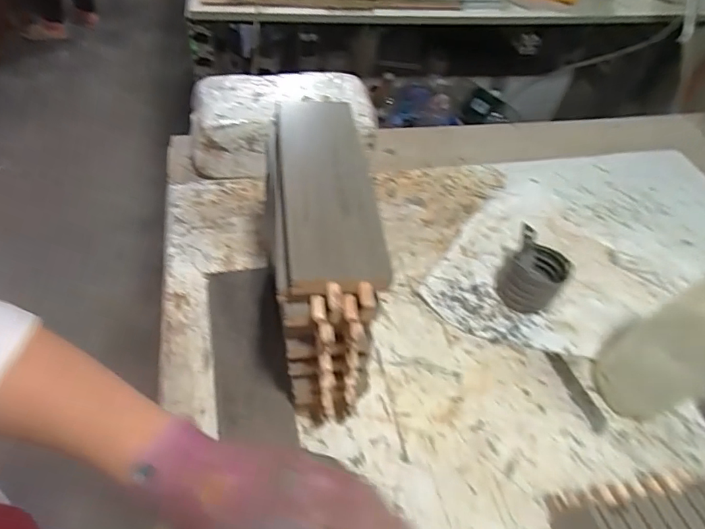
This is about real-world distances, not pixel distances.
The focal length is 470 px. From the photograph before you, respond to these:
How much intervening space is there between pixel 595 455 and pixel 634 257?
26.3cm

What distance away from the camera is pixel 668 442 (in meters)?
0.49

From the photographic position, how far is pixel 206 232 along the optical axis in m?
0.61

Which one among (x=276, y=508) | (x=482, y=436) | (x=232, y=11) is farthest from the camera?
(x=232, y=11)

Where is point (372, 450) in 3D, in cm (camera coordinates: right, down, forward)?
(1.8, 17.4, 44.7)

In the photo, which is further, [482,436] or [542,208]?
[542,208]

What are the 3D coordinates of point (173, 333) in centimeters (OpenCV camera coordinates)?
(-19.3, 7.4, 49.8)

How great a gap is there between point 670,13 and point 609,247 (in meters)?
0.98

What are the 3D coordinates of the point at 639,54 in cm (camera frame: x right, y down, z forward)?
(89.8, -65.8, 154.7)

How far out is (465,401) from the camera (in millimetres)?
489

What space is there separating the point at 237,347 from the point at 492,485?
26.8cm

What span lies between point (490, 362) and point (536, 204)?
0.878 ft

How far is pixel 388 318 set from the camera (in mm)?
549

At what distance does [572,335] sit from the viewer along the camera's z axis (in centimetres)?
54.8

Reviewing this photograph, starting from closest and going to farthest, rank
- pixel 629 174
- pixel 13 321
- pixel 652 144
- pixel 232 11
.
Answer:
pixel 13 321, pixel 629 174, pixel 652 144, pixel 232 11

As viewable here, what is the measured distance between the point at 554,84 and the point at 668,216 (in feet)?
2.90

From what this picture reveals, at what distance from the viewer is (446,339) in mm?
539

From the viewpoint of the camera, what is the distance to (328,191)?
0.36 meters

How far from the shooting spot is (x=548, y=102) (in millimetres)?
1524

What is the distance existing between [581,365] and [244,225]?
1.422ft

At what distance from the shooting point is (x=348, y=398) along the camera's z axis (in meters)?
0.40

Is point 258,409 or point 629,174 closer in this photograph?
point 258,409

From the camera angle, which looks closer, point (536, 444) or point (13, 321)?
point (13, 321)
